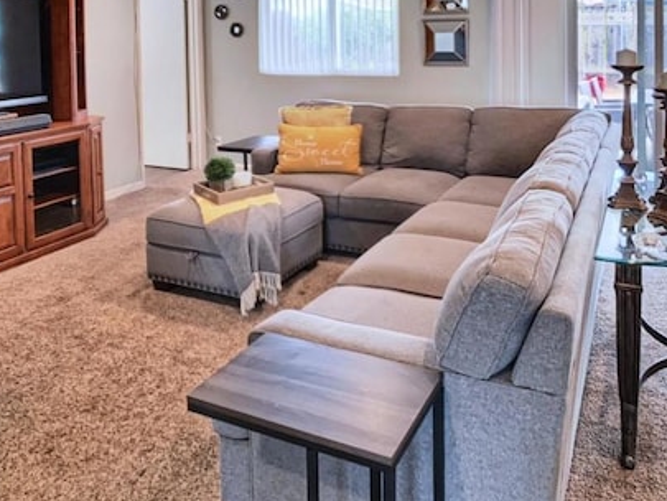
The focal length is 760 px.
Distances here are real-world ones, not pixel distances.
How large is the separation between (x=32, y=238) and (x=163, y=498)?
2877 millimetres

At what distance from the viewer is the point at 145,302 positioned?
391 cm

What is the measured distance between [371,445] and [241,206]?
2.60 meters

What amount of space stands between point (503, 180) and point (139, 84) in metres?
3.47

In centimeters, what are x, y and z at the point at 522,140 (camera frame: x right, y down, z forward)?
(117, -68, 463)

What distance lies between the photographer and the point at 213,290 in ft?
12.7

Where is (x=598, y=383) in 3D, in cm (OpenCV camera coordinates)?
(103, 51, 288)

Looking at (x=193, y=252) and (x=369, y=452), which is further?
(x=193, y=252)

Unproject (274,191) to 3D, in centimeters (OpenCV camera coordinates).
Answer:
(-32, -32, 415)

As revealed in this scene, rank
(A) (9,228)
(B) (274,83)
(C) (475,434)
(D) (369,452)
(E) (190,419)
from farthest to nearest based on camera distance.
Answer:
1. (B) (274,83)
2. (A) (9,228)
3. (E) (190,419)
4. (C) (475,434)
5. (D) (369,452)

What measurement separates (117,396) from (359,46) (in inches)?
170

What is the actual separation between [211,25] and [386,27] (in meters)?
1.82

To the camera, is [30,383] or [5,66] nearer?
[30,383]

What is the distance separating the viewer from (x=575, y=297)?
1.66 meters

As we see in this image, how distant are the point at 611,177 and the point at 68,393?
241 cm

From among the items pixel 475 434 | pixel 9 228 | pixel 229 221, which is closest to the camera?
pixel 475 434

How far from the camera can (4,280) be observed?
169 inches

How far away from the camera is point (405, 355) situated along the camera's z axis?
1.77m

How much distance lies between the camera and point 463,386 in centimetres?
164

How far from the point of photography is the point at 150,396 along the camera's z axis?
2.90 m

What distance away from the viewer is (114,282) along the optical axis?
13.9ft

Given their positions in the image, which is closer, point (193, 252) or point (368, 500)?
point (368, 500)

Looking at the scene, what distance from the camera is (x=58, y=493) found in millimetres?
2297
